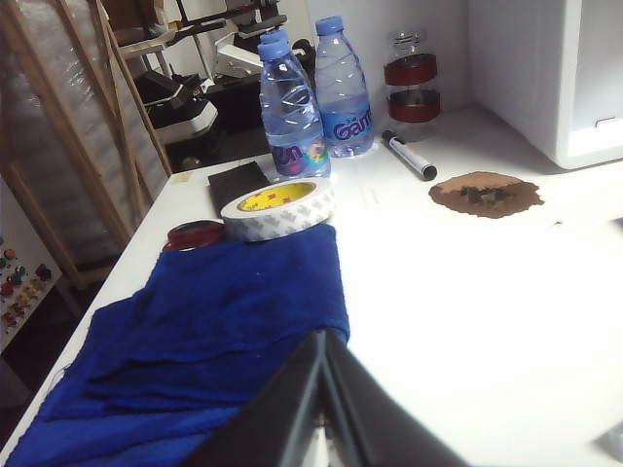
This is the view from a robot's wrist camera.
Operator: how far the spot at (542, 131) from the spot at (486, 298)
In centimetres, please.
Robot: 20.8 centimeters
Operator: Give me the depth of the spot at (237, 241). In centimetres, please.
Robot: 41.1 centimeters
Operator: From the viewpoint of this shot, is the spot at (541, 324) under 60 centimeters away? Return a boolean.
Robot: true
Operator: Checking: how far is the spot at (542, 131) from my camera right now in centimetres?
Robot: 42.1 centimeters
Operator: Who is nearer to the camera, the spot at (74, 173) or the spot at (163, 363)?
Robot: the spot at (163, 363)
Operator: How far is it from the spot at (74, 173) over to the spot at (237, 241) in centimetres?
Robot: 87.3 centimeters
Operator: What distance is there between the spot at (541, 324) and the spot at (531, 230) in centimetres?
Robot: 10.5 centimeters
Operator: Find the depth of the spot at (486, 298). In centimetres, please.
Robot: 30.3 centimeters
